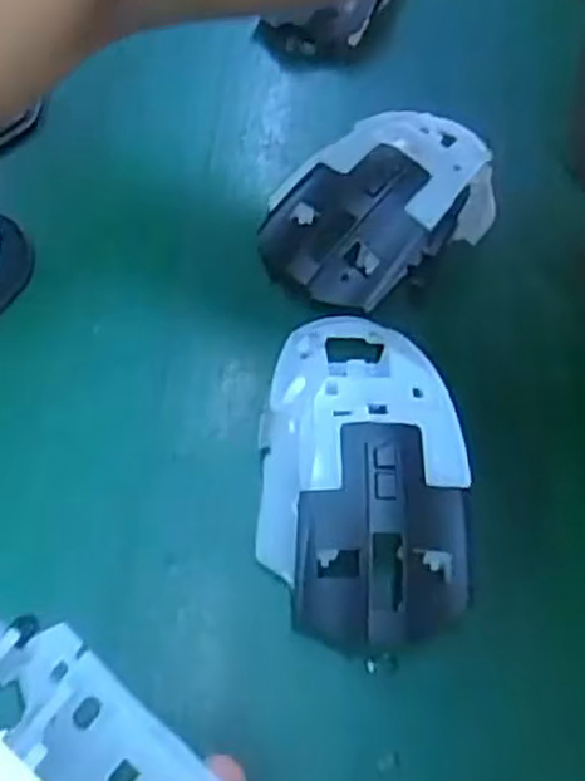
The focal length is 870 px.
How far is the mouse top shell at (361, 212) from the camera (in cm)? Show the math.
Edge pixels: (271, 279), (482, 139)
True size: about 10.3 cm
Apparent size = sqrt((482 - 271)^2 + (279 - 139)^2) = 253 px
Distance = focal length * true size / apparent size = 870 * 10.3 / 253 = 35.4 cm
